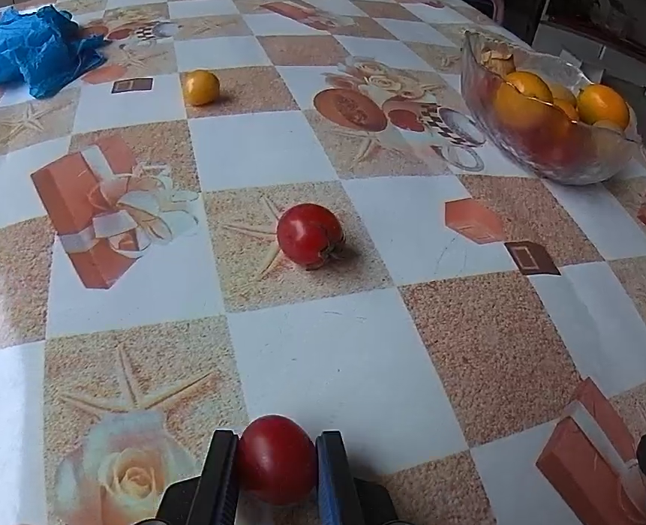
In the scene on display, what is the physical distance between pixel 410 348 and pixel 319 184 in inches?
3.55

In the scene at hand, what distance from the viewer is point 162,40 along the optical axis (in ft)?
1.04

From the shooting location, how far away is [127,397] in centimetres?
12.7

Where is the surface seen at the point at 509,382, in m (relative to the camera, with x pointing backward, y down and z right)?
(-0.152, 0.040, 0.067)

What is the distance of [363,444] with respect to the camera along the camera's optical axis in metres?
0.13

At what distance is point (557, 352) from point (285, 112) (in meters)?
0.18

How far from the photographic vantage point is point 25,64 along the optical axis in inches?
9.14

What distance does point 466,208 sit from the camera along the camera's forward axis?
215 millimetres

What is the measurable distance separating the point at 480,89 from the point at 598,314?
0.14m

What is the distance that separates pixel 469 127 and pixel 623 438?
0.664 feet

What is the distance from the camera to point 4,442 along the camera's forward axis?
0.354ft

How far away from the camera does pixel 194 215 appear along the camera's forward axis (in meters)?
0.18

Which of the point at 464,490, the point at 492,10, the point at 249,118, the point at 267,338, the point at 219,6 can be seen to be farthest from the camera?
the point at 492,10

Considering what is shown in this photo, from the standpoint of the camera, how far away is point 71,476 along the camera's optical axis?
0.11m

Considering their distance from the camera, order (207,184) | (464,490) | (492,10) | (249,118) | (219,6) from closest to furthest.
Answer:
(464,490) < (207,184) < (249,118) < (219,6) < (492,10)

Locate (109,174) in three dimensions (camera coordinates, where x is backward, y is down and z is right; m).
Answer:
(-0.196, -0.043, -0.097)

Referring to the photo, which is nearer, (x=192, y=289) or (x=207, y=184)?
(x=192, y=289)

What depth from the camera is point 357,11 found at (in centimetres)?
42.0

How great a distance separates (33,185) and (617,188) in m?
0.35

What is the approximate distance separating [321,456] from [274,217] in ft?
0.36

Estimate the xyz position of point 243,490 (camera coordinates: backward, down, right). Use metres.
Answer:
(-0.114, 0.062, -0.021)

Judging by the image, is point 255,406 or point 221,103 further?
point 221,103
